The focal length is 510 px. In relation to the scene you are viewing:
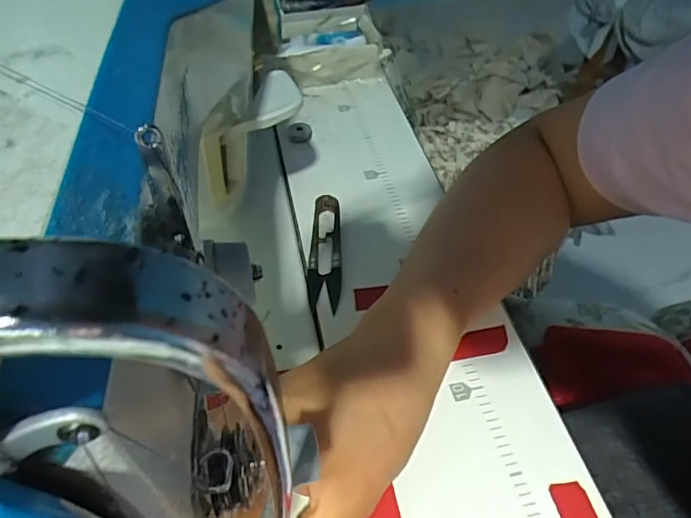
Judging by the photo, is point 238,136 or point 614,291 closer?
point 238,136

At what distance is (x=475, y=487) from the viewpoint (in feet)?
0.86

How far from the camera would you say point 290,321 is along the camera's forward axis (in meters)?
0.32

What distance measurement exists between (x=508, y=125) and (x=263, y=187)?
72.0 cm

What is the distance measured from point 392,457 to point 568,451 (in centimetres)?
11.4

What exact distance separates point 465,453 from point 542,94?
180.0 cm

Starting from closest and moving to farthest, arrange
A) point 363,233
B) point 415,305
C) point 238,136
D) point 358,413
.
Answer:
point 358,413 < point 415,305 < point 238,136 < point 363,233

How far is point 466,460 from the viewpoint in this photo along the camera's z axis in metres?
0.27

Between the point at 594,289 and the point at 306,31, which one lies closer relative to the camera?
the point at 306,31

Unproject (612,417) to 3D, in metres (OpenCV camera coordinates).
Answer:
(0.234, 0.139, 0.460)

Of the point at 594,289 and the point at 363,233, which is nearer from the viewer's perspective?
the point at 363,233

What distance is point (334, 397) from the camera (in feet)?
0.69

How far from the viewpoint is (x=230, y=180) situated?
0.36 m

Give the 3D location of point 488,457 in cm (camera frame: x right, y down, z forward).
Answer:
(7.5, 10.4, 27.2)

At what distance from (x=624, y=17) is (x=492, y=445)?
1477 millimetres

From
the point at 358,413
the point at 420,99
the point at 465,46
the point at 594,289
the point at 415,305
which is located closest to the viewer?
the point at 358,413

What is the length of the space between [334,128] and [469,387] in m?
0.27

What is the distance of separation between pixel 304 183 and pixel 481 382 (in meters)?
0.21

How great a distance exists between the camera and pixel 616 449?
16.99 inches

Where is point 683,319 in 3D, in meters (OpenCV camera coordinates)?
(0.399, 0.071, 0.623)

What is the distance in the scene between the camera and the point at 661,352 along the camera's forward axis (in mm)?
567

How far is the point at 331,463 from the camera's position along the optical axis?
20.7 centimetres

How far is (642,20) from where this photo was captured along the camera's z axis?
4.394 ft
